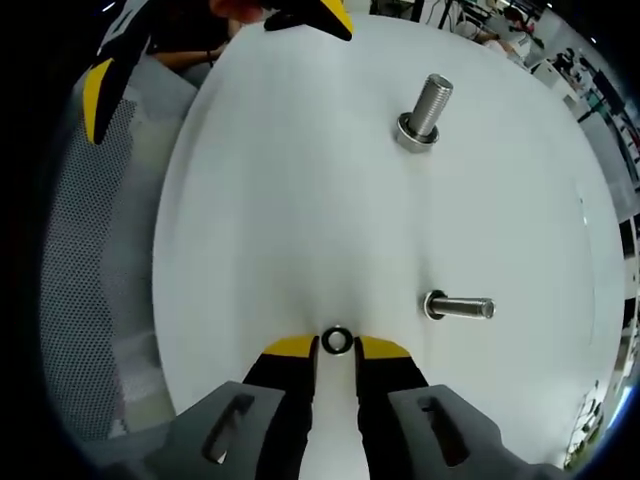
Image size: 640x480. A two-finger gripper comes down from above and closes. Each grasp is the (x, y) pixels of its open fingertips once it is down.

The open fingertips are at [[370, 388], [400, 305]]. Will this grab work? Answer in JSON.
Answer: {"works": false, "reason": "misses"}

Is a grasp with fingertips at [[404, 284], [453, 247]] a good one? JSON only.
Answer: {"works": false, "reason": "misses"}

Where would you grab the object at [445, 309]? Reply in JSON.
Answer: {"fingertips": [[450, 335], [457, 278]]}

